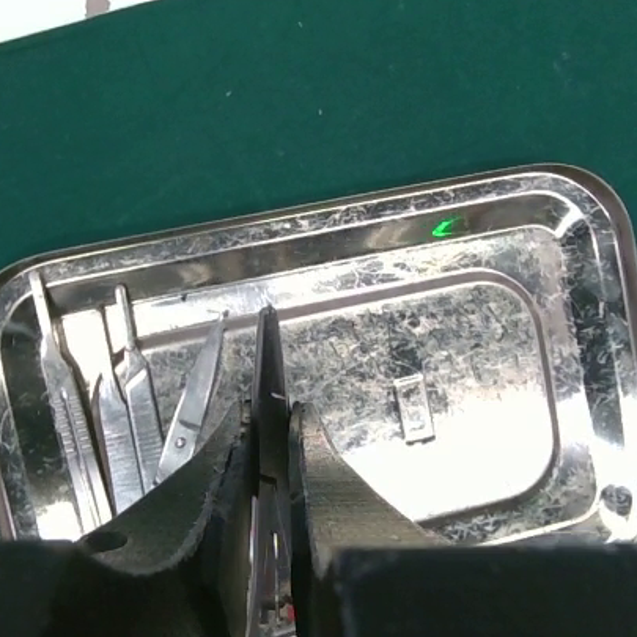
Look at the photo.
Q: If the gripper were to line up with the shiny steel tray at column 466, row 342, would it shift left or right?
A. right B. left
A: A. right
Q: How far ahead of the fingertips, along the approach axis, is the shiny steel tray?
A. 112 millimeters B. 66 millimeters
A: B. 66 millimeters
